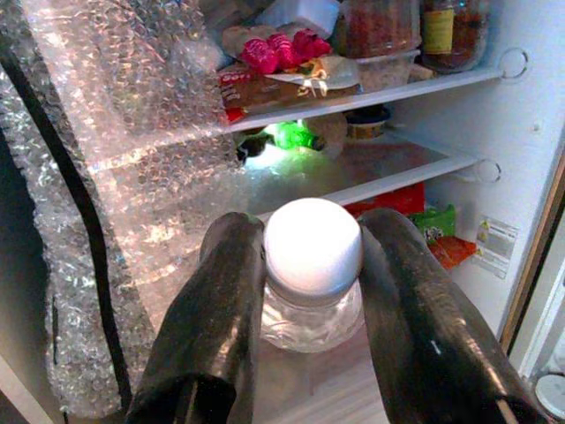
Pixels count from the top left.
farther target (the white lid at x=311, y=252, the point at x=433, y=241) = the point at x=433, y=241
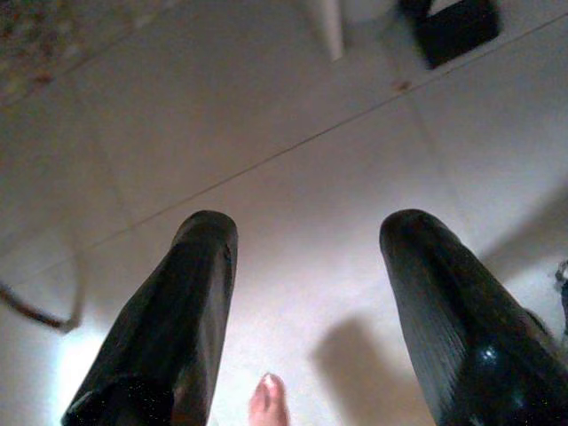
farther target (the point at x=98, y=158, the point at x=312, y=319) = the point at x=98, y=158
